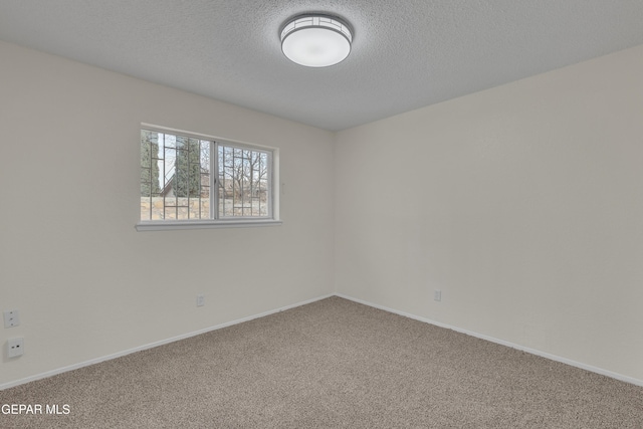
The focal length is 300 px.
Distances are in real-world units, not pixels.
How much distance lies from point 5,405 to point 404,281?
328 centimetres

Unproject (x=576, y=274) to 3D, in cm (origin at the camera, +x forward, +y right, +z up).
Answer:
(227, 193, -46)

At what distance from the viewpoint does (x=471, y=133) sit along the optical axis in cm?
284

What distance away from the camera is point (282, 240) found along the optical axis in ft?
11.8

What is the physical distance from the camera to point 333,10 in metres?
1.65

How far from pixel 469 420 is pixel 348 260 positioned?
96.3 inches

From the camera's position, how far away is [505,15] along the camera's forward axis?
169 centimetres

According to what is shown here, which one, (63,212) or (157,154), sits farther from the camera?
(157,154)

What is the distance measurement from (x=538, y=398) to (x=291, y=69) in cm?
283

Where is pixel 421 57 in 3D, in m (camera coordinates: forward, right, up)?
(2.14, 0.72, 1.12)

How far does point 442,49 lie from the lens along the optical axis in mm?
2035

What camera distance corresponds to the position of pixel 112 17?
1703mm

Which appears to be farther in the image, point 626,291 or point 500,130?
point 500,130

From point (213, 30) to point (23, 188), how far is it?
167 cm

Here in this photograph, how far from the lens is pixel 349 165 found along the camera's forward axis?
3.98 meters

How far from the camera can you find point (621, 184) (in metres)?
2.08

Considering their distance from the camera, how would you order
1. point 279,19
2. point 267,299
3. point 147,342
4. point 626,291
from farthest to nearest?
point 267,299
point 147,342
point 626,291
point 279,19

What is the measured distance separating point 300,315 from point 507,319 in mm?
2028

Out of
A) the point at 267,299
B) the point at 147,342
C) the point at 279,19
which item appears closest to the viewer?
the point at 279,19

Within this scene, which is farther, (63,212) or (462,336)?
(462,336)

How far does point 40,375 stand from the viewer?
2.09 metres

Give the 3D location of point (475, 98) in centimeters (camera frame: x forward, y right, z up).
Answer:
(281, 145, 108)

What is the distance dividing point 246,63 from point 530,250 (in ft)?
8.92
